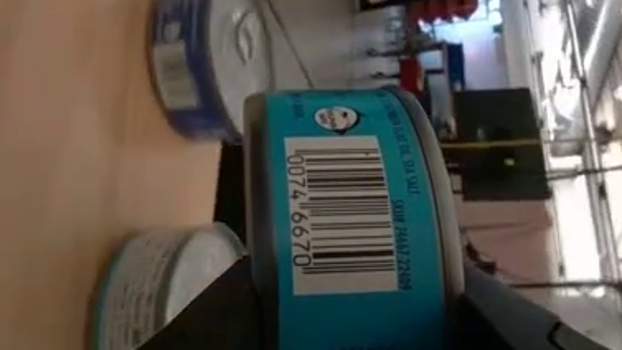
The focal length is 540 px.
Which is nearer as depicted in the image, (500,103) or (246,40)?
(246,40)

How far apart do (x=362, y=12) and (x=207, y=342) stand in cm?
614.3

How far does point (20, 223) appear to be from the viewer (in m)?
0.169

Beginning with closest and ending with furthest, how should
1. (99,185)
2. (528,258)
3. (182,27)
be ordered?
(99,185) → (182,27) → (528,258)

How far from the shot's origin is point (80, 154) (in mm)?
198

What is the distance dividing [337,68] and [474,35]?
50.12 inches

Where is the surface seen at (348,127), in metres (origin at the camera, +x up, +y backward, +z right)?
(0.009, -0.100, 0.007)

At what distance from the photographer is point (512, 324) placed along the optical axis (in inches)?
2.90

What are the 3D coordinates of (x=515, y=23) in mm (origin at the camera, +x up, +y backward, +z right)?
(1297, -4700, 1753)

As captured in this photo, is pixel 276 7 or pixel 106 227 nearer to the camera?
pixel 106 227

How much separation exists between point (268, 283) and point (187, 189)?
0.198m

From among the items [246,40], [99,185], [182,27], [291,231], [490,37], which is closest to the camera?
[291,231]

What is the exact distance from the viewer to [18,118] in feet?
0.560

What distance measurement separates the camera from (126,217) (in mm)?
224

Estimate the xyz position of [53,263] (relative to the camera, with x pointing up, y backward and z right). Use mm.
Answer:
(-31, -182, -90)

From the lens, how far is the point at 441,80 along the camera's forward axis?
201.62 inches

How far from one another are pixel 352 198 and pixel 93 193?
5.73 inches

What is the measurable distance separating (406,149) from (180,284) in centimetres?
12.9

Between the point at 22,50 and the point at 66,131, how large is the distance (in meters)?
0.032

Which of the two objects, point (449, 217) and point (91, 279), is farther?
point (91, 279)

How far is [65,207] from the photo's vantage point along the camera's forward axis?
18.9 cm

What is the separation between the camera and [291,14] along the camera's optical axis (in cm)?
379.5

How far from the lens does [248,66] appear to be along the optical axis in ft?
0.923
